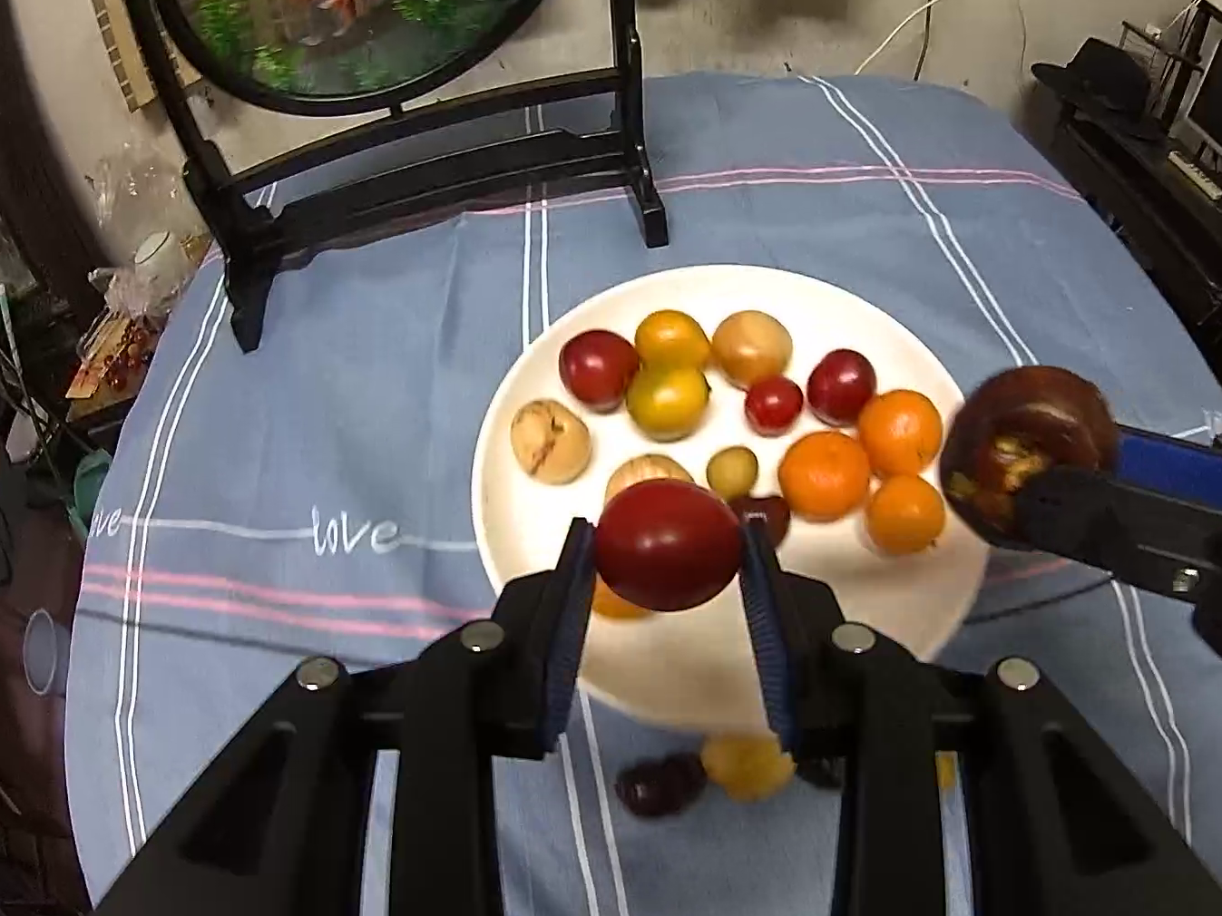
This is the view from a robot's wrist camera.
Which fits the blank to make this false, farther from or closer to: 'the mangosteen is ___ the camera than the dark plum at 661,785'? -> farther from
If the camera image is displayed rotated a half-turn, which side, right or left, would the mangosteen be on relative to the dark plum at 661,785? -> left
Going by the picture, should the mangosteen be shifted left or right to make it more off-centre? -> right
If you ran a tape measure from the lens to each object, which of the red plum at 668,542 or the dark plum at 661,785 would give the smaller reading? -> the red plum
